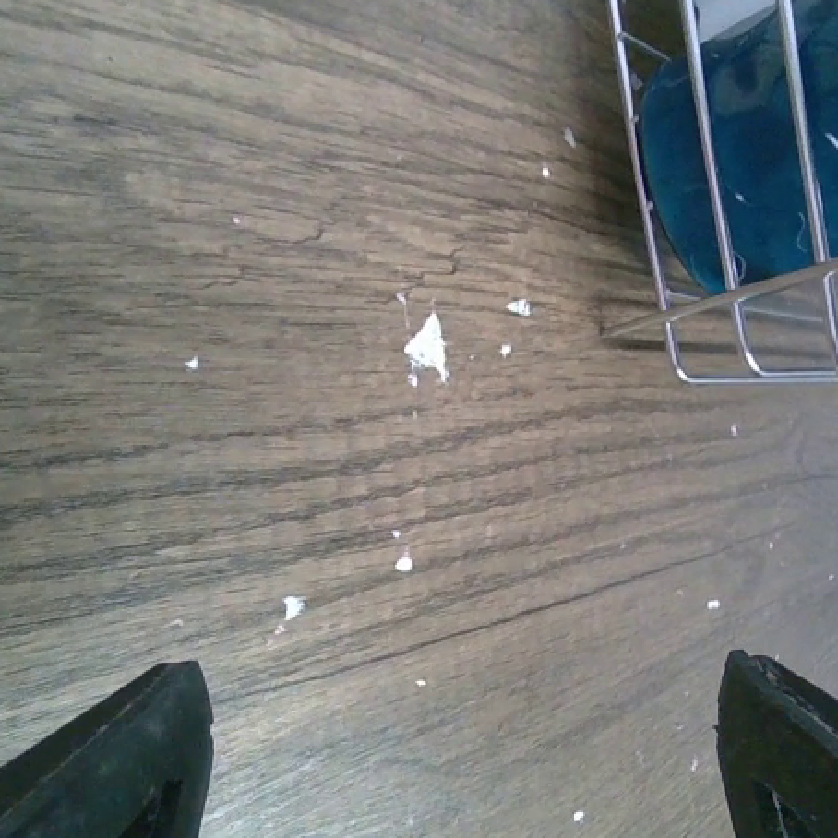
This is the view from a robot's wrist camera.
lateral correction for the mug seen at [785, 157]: Right.
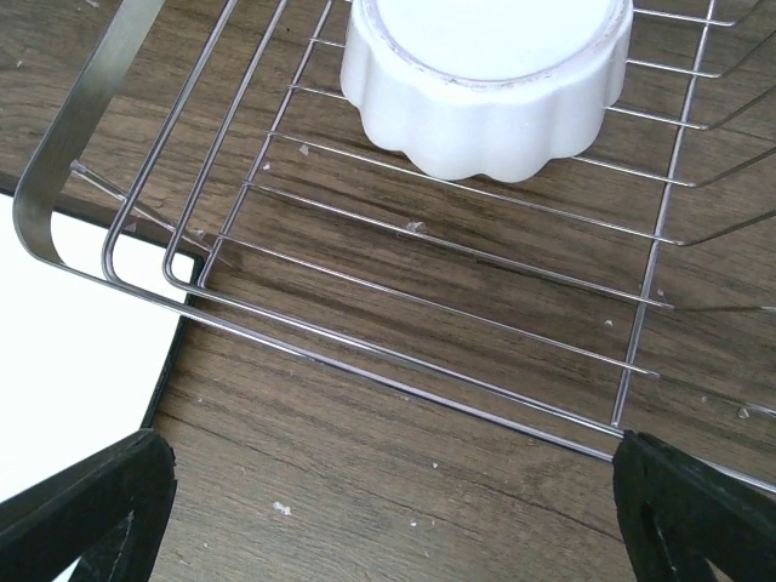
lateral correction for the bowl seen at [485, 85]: Right.
